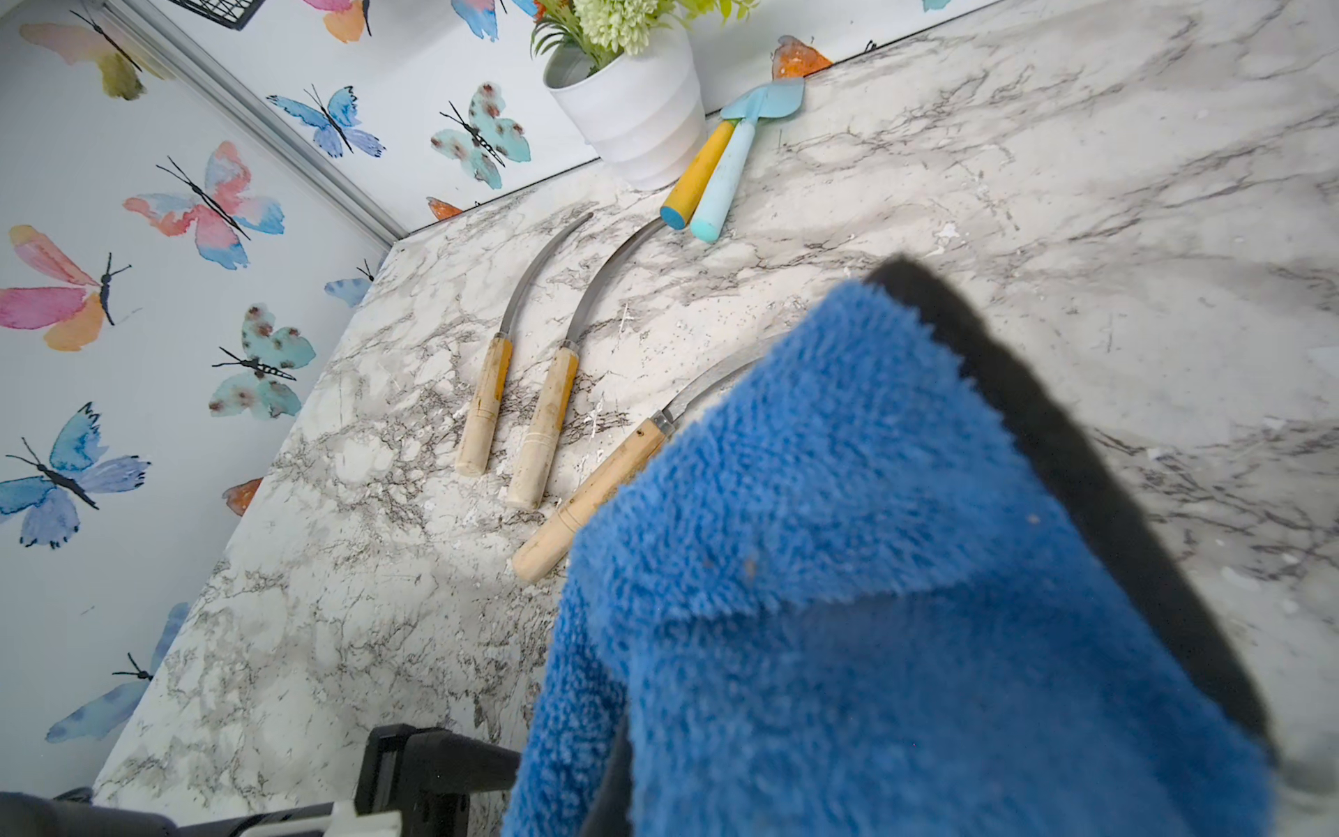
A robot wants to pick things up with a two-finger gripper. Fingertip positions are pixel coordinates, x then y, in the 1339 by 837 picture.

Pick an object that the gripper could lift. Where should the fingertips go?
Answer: [[549, 349], [605, 349]]

